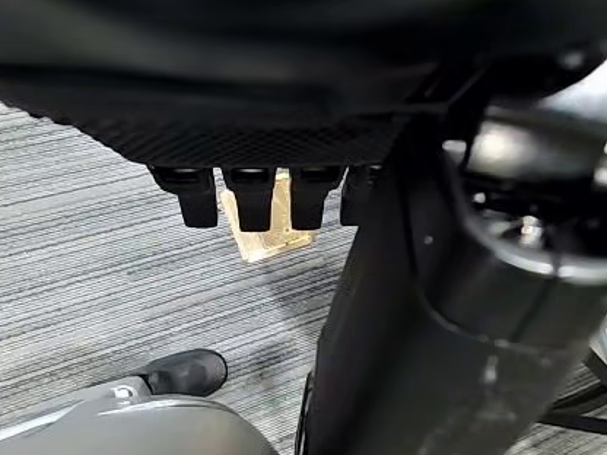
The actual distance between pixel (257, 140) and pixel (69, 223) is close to 59.0cm.
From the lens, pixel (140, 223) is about 60.6cm away.
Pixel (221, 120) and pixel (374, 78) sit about 2.2cm from each other.
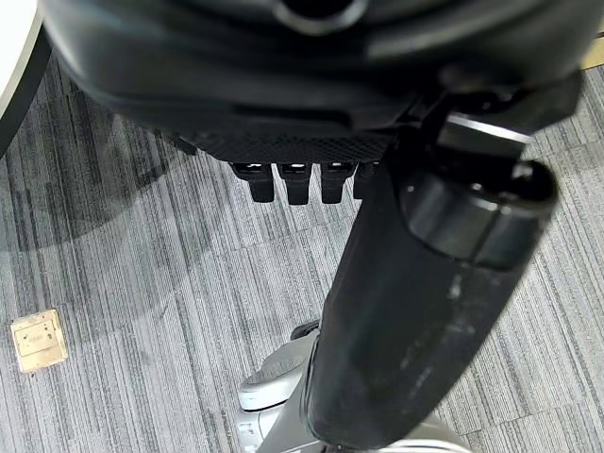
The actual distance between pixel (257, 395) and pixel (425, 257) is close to 27.0cm.
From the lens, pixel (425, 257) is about 4.9cm away.
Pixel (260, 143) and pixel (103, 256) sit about 73.1cm from each other.
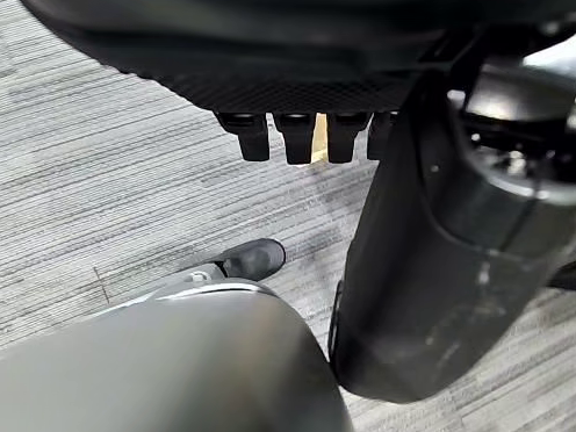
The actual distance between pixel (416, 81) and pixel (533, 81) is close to 1.9cm.
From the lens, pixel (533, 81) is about 4.5cm away.
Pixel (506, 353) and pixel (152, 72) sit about 78.5cm from each other.
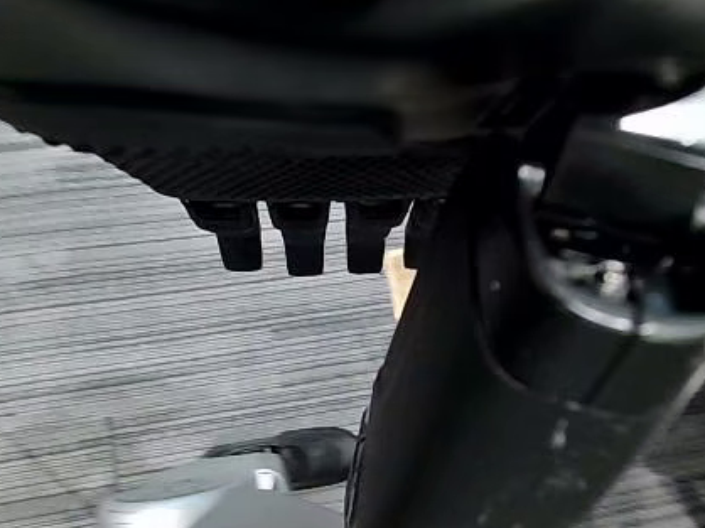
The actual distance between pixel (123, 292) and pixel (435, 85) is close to 62.3cm.
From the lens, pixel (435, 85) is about 5.2cm away.
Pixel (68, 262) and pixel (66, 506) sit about 28.3cm from each other.
